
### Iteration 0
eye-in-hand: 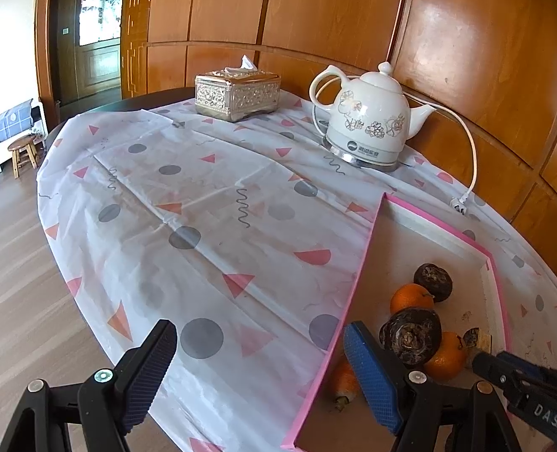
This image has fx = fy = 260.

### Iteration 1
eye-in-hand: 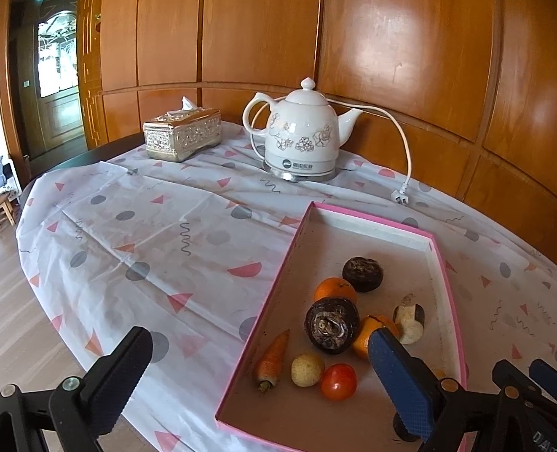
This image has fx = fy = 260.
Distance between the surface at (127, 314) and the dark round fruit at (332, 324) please approx 0.193 meters
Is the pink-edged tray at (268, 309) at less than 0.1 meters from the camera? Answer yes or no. No
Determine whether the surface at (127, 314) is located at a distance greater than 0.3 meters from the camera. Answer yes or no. No
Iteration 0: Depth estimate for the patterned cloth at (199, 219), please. About 0.261 meters.
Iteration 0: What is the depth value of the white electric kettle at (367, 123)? The white electric kettle at (367, 123) sits about 0.398 meters away.
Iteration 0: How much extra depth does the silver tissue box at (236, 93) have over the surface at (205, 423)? By about 0.346 meters.
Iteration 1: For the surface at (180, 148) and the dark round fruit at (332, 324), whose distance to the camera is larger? Looks like the surface at (180, 148).
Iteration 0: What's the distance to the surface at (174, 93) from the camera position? Depth: 0.677 meters.
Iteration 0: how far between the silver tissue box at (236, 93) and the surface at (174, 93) It's about 0.335 meters.
